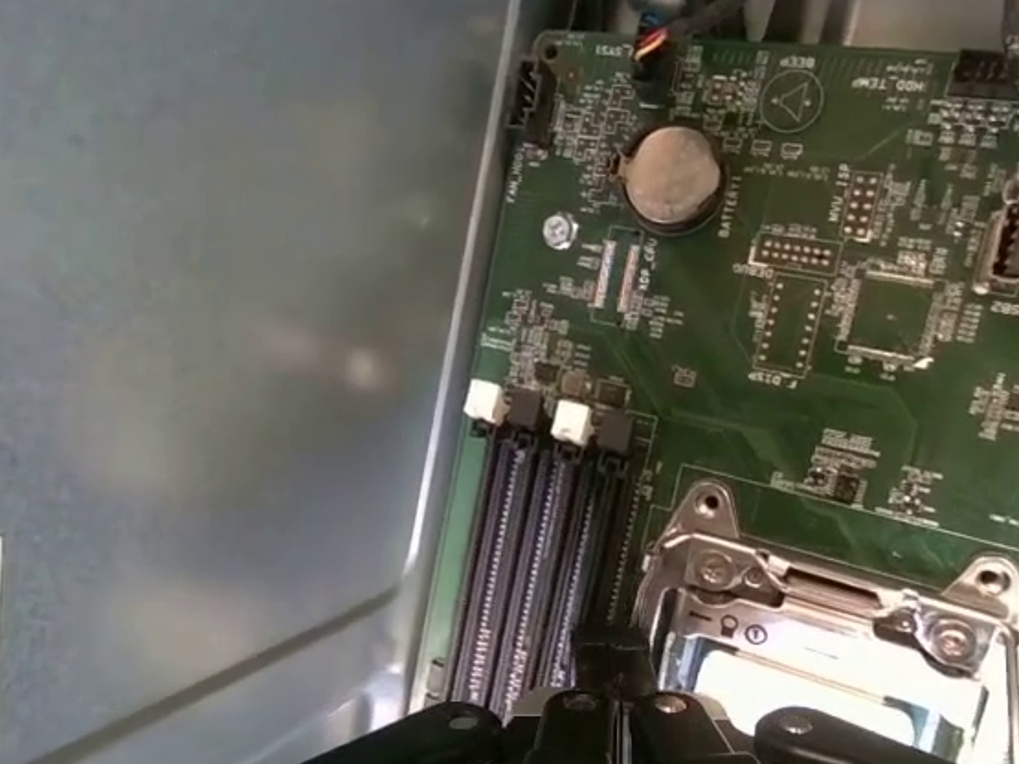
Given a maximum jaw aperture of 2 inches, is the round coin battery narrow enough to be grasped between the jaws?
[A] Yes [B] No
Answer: [A]
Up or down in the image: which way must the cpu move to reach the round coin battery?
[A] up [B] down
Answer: [A]
